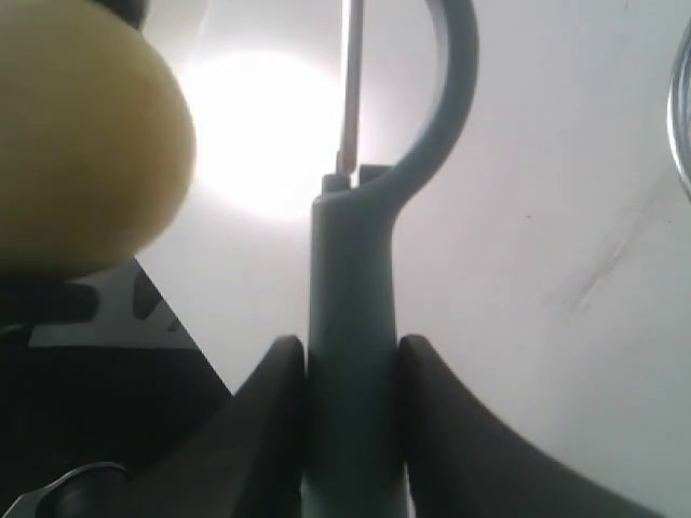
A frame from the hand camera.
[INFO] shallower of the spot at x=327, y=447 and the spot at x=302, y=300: the spot at x=327, y=447
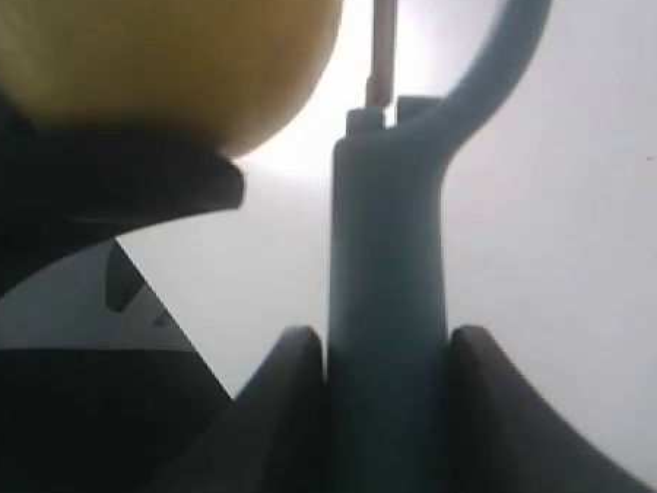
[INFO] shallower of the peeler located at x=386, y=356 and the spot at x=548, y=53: the peeler located at x=386, y=356
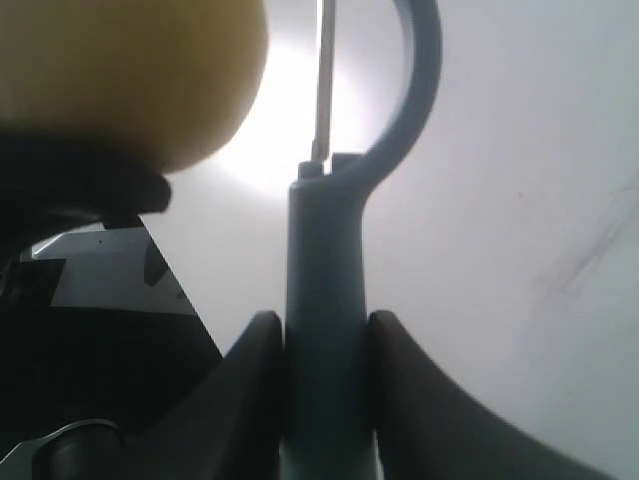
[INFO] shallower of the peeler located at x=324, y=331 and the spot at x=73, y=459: the peeler located at x=324, y=331
